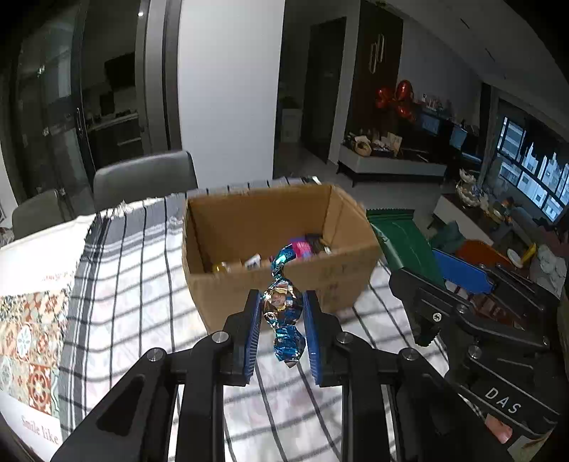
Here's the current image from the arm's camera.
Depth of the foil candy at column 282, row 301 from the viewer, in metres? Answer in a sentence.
The foil candy at column 282, row 301 has a depth from the camera of 0.11 metres.
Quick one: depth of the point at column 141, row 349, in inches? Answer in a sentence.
In this image, the depth of the point at column 141, row 349 is roughly 10 inches.
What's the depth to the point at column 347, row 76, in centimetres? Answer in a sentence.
The point at column 347, row 76 appears at a camera distance of 188 centimetres.
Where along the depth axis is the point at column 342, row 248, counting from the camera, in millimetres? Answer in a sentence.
The camera sees the point at column 342, row 248 at a depth of 354 millimetres.
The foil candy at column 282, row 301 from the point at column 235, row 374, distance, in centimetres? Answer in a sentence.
distance from the foil candy at column 282, row 301 to the point at column 235, row 374 is roughly 5 centimetres
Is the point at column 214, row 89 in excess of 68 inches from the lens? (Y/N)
N
